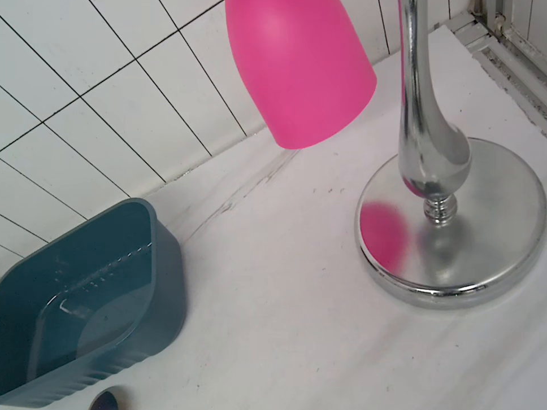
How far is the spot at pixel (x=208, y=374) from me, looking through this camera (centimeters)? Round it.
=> approximately 34 cm
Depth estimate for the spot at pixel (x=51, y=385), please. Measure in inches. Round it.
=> approximately 14 in
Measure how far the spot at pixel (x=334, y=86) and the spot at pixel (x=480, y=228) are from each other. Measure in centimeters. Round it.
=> approximately 15 cm
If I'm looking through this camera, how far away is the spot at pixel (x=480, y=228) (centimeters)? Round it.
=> approximately 28 cm
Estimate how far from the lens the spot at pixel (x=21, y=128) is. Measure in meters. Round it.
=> approximately 0.47 m
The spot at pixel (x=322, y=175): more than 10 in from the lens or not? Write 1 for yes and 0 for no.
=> 1
